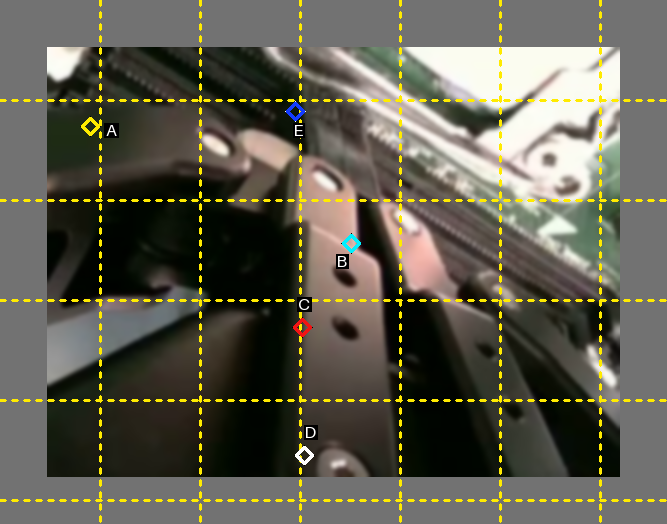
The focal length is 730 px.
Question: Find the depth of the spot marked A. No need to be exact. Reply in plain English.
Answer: 10 cm from the camera.

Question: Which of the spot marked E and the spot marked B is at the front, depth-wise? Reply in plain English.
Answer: the spot marked B

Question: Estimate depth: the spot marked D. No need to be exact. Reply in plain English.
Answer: Its depth is about 7 cm.

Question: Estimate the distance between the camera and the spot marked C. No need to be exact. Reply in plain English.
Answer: The camera is 8 cm from the spot marked C.

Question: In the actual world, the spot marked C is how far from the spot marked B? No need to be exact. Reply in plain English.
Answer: My estimate is 3 cm.

